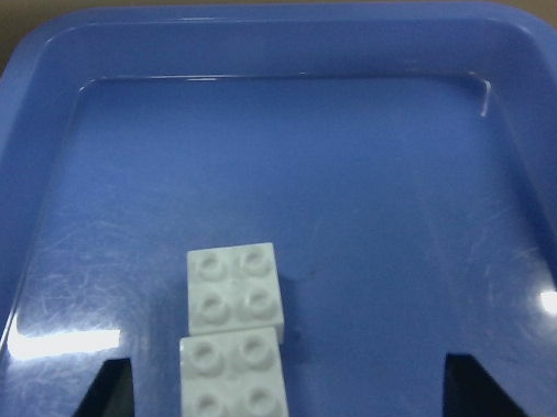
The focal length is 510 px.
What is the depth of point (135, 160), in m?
0.246
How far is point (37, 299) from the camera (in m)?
0.202
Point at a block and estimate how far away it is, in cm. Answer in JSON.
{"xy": [235, 398], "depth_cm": 16.0}
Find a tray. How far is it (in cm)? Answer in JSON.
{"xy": [407, 145], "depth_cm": 24.6}
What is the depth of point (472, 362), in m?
0.138
